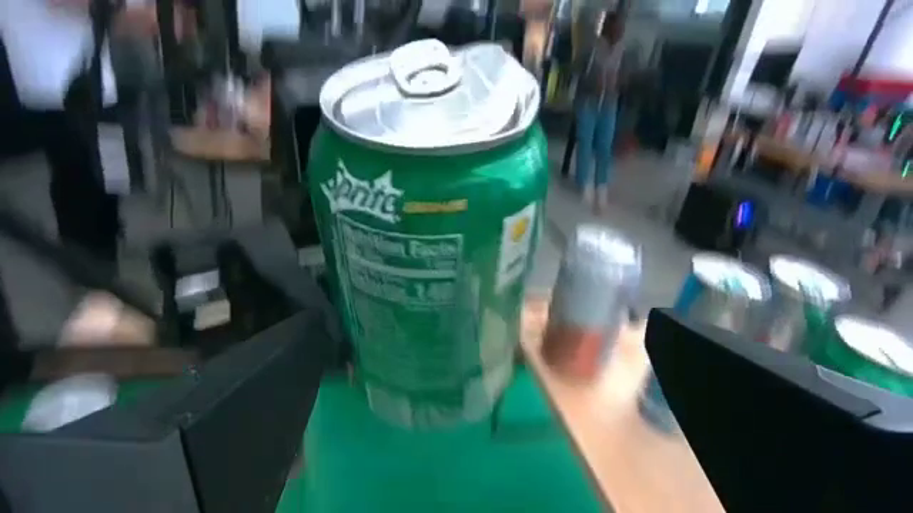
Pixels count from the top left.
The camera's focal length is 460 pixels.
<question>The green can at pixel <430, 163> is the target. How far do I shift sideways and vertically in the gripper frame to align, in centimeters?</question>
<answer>Shift 1.6 cm left and 3.7 cm up.</answer>
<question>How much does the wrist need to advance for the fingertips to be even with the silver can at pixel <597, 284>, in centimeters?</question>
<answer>The silver can at pixel <597, 284>: 23.6 cm.</answer>
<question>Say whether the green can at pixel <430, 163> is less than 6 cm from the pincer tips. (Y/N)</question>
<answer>Y</answer>
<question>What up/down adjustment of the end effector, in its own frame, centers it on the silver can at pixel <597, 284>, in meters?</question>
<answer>It's 0.096 m down in the gripper's frame.</answer>
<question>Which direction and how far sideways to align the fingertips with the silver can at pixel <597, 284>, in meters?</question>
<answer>About 0.102 m right, I think.</answer>
